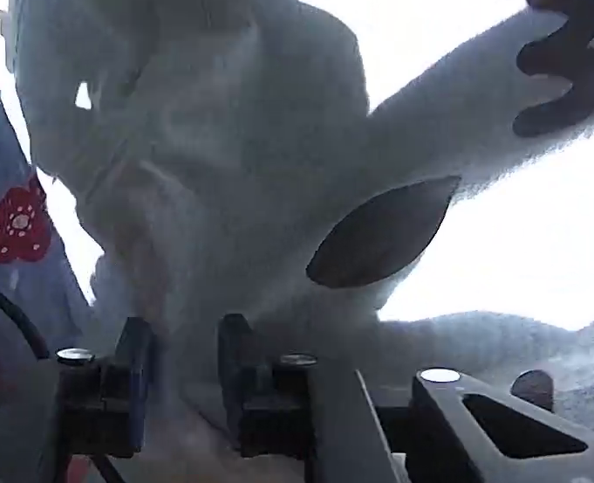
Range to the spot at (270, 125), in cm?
19.3 cm
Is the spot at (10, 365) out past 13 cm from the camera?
yep
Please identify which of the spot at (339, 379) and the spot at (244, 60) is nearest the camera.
the spot at (339, 379)
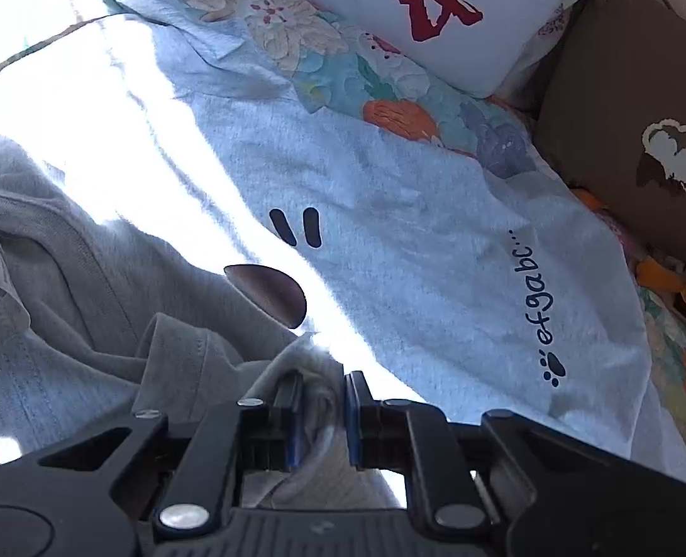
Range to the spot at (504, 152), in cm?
53.4 cm
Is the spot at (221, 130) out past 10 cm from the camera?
yep
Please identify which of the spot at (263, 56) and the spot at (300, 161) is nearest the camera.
the spot at (300, 161)
